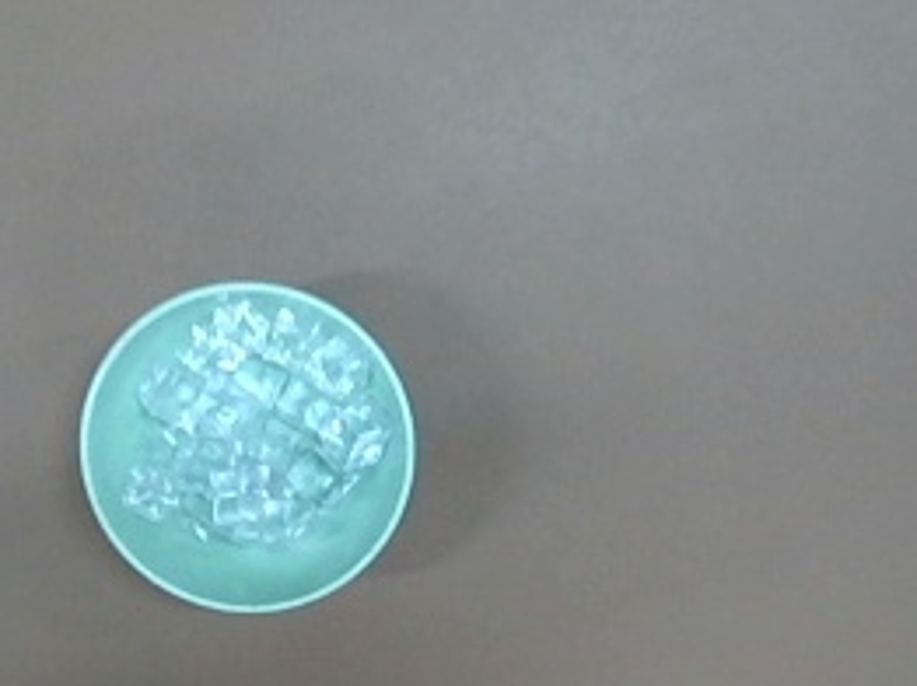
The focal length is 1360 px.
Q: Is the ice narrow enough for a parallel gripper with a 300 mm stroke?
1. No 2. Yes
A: 2.
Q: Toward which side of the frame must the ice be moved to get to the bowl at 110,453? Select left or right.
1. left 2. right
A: 1.
